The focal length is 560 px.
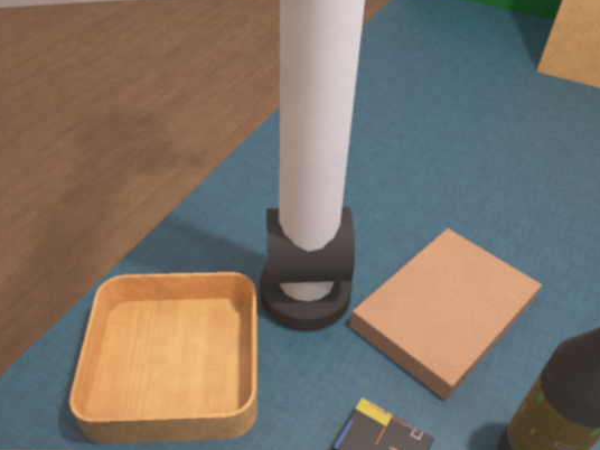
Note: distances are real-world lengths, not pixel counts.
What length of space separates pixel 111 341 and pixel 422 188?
0.565 m

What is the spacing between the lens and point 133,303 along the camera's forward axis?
778 mm

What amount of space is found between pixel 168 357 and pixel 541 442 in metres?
0.444

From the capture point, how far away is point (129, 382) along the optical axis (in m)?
0.691

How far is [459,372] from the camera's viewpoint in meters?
0.676

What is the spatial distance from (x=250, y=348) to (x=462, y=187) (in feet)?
1.600

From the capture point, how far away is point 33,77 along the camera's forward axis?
8.005ft

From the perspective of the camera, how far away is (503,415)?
67.6cm

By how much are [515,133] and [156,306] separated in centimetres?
76.1

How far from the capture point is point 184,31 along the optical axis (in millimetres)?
2786

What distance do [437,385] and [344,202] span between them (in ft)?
1.197

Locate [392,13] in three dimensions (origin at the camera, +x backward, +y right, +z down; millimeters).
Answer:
(-1479, 241, -551)

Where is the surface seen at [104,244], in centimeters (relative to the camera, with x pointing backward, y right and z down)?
(-174.5, -60.9, 6.2)

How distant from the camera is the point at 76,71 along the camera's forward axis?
8.170ft

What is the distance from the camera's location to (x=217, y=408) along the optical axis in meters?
0.670

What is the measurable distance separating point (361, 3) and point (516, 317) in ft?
1.585

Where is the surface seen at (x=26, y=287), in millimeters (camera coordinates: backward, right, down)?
(-1616, -793, 180)

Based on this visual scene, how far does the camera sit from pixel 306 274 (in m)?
0.694
